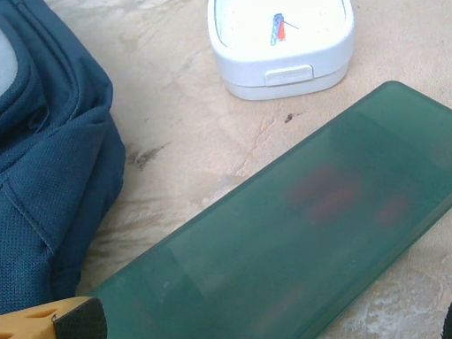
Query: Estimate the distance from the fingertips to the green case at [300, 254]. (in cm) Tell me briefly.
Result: Close to 5 centimetres.
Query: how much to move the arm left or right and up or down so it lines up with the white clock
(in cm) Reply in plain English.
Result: Needs 0 centimetres to the right and 6 centimetres up to point at the white clock.
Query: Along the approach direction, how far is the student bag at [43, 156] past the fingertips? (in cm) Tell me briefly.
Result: Around 6 centimetres forward.
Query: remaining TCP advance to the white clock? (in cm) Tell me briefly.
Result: Approximately 17 centimetres.
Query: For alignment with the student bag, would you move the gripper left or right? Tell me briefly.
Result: For the student bag, it's left.
